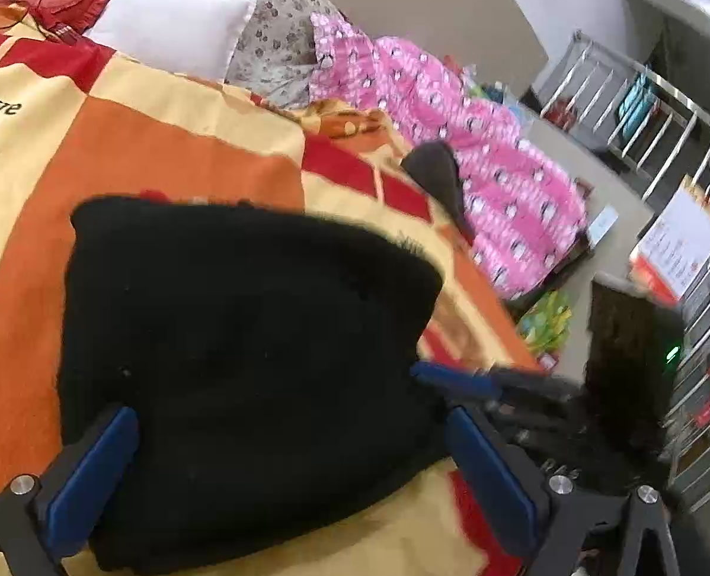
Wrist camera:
Of the two, the spot at pixel [511, 65] and the spot at pixel [329, 12], which one is farther back? Answer: The spot at pixel [511, 65].
Depth-wise, which is further back, the white pillow near [169, 25] or the spot near [264, 13]? Answer: The spot near [264, 13].
Of the spot at pixel [518, 54] and the spot near [435, 173], which has the smaller depth? Answer: The spot near [435, 173].
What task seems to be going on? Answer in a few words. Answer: Folding or handling black cloth
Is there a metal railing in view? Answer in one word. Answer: Yes
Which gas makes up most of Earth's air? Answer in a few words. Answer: Nitrogen gas
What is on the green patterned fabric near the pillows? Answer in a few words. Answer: The fabric is pink, with cartoon figures
